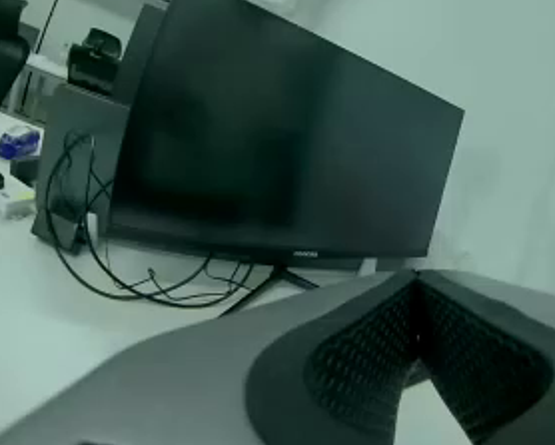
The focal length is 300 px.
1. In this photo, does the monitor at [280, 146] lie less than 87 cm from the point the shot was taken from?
yes
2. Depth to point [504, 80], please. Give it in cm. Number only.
67.6
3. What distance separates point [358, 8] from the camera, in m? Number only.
1.937
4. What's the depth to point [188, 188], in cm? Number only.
45.9
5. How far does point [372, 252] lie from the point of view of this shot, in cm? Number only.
60.1
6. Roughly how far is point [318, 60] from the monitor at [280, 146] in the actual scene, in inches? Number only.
5.8
